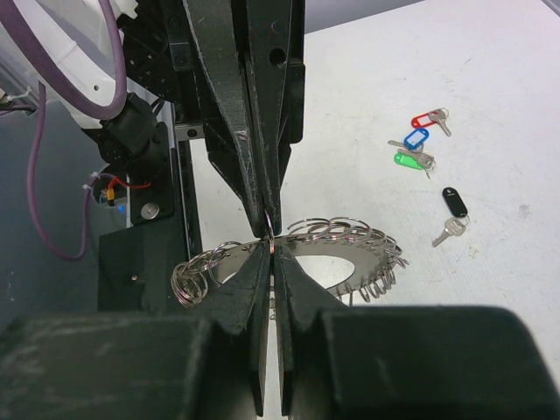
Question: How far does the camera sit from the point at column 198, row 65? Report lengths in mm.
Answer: It's roughly 173 millimeters from the lens.

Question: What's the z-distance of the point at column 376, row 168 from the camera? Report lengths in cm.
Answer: The point at column 376, row 168 sits about 52.0 centimeters away.

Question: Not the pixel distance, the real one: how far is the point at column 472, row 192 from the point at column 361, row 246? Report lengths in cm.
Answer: About 37.8 centimeters, straight-line.

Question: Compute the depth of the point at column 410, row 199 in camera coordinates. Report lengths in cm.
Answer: The depth is 48.6 centimeters.

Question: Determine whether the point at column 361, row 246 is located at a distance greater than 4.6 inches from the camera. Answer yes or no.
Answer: yes

